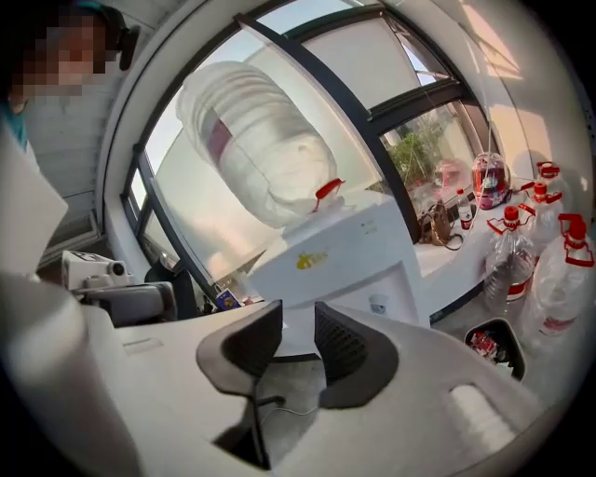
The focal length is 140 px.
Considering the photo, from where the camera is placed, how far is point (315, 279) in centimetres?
22.8

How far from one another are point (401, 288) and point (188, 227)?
1.485 metres

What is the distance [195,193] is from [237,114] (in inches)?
41.57

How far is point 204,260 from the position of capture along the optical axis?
117.3 cm

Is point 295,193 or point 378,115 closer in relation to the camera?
point 295,193

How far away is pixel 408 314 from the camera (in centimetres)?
22.3

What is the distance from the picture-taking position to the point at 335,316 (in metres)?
0.081

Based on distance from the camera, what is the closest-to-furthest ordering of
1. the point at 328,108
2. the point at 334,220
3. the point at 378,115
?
1. the point at 334,220
2. the point at 378,115
3. the point at 328,108

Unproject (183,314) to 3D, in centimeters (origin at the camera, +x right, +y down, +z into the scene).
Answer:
(-68.5, 47.2, 63.7)

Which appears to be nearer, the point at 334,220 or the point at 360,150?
the point at 334,220

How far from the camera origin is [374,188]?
725 mm

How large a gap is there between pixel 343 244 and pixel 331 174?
5.87 inches

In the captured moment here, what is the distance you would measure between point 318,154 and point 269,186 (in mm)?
106

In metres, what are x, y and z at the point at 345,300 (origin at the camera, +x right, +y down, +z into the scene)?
(0.086, 0.120, 0.239)

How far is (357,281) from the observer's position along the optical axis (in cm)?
21.5

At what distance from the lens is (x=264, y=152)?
0.213 meters

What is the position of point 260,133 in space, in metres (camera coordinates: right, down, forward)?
(-0.066, -0.175, 0.206)

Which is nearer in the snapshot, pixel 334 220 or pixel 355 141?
pixel 334 220

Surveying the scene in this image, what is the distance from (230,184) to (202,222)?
1000 mm

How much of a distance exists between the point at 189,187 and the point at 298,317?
4.135 ft

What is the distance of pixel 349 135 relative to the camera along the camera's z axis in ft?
2.141

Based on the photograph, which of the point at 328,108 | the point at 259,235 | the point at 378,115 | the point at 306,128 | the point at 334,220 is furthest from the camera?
the point at 259,235

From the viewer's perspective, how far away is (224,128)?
20.8cm
